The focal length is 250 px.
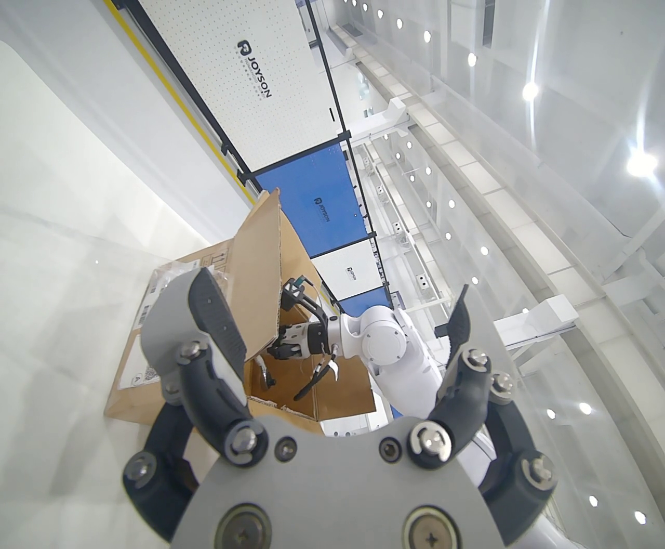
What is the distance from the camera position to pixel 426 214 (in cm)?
817.8

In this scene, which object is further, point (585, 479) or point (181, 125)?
point (585, 479)

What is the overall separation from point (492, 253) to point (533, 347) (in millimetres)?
2478

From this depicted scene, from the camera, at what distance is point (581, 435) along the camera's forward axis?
16.037 feet

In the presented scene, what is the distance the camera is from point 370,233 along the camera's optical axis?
10.790 ft

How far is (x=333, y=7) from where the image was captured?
749.7 centimetres

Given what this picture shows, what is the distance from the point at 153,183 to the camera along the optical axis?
1.343 metres

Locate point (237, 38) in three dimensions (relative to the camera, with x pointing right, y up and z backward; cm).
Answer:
(-72.6, 167.6, -165.4)

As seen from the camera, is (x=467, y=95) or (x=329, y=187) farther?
(x=467, y=95)

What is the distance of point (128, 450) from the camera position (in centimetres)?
28.9

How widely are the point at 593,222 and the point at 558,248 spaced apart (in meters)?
0.822

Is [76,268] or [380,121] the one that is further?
[380,121]

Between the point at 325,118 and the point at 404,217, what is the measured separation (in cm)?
643.0

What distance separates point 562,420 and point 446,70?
912.1 centimetres

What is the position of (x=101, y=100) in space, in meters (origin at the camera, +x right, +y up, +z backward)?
(-1.187, 0.867, -1.128)

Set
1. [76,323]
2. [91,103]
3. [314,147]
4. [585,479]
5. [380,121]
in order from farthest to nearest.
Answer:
[380,121], [585,479], [314,147], [91,103], [76,323]

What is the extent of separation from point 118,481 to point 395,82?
398.30 inches

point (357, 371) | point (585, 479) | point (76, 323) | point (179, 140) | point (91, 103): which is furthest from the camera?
point (585, 479)

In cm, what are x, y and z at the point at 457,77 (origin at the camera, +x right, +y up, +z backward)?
(300.0, 503.1, -604.3)

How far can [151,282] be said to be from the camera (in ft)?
1.321

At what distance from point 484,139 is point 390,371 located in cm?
746.7

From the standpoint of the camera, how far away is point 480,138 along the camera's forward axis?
606.9 centimetres

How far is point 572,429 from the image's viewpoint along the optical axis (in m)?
5.118
